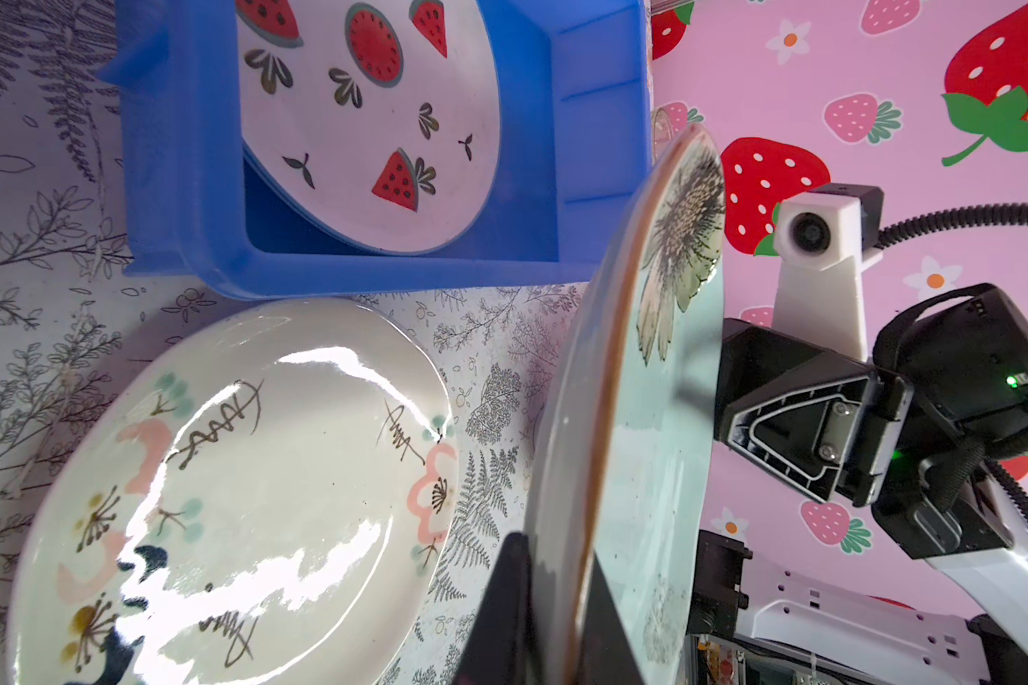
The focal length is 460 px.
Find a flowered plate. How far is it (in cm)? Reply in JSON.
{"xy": [239, 534], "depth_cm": 20.9}
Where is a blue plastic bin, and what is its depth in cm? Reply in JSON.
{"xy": [211, 226], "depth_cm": 12.1}
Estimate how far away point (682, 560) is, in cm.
22.1
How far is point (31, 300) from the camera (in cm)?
16.0
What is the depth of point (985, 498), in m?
0.312
